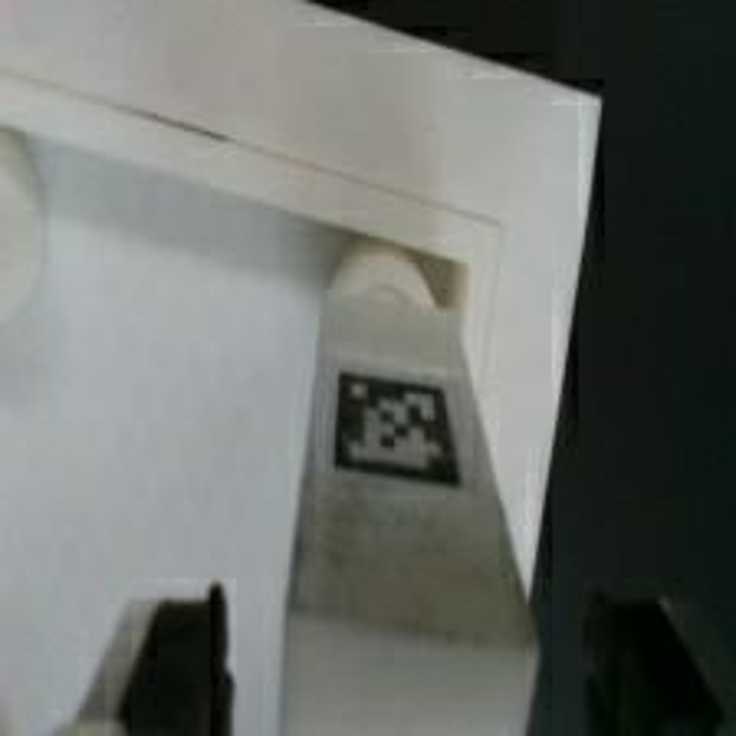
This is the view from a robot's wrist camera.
Tell me which of the point at (320, 280) and the point at (474, 665) sits nearer to the lens.
the point at (474, 665)
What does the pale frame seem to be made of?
It seems to be made of plastic.
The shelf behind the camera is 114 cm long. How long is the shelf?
The shelf is 114 cm long.
Distance of the point at (93, 376) from the lens?
15.5 cm
How far from the camera would you say the tray at (198, 313) is?
15.3 cm
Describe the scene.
A pale, tapered piece with a black-and-white square marker sits at the inside corner of a white, raised-edge panel. Dark gripper fingers are visible on either side at the bottom, and part of a rounded pale shape shows at the left edge. The background on the right is very dark.
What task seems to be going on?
Assembling parts, possibly attaching a leg
Please tell me the depth of the point at (537, 211) as seen from the camera.
12.5 cm
